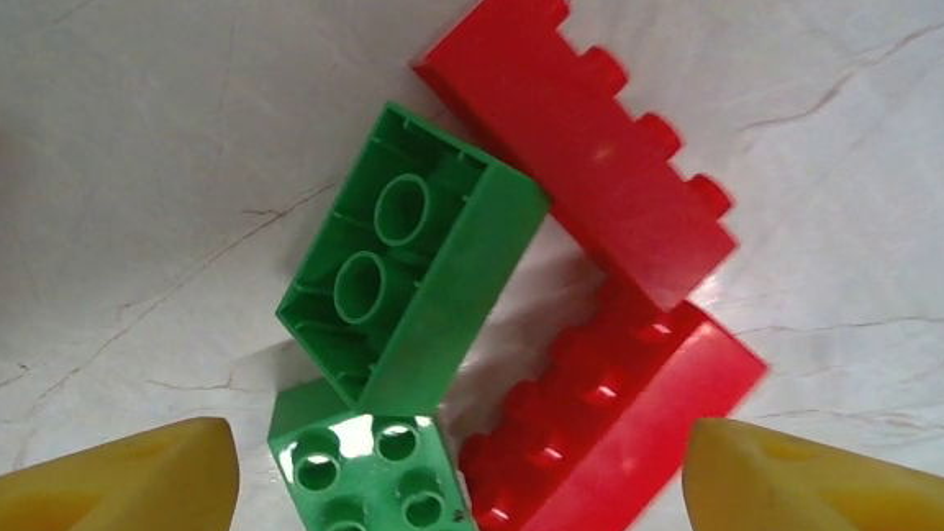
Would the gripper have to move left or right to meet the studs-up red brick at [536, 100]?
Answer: Right, that's it.
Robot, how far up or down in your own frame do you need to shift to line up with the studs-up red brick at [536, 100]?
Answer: Offset is 4.2 centimeters up.
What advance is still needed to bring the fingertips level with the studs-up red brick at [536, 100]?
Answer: 3.4 centimeters.
